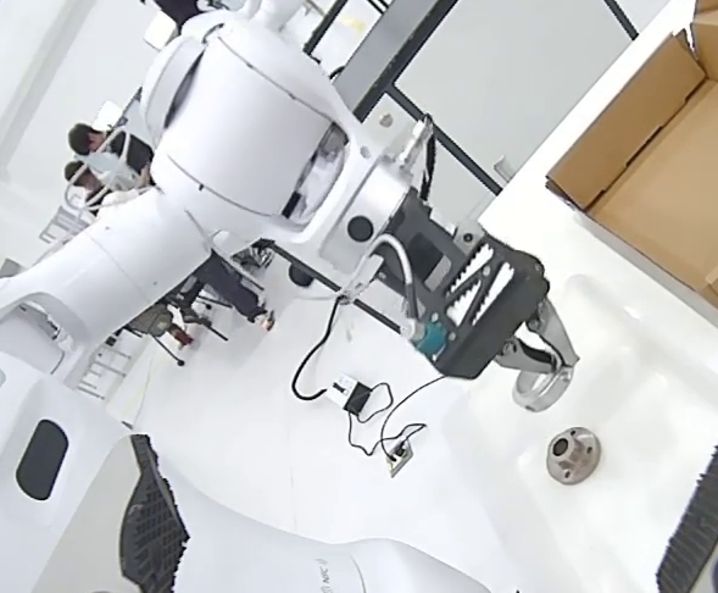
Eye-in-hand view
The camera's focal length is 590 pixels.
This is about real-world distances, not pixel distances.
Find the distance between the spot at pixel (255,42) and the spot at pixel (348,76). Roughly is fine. 920mm
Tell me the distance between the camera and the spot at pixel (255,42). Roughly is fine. 341mm
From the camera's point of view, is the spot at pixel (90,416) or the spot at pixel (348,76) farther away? the spot at pixel (348,76)
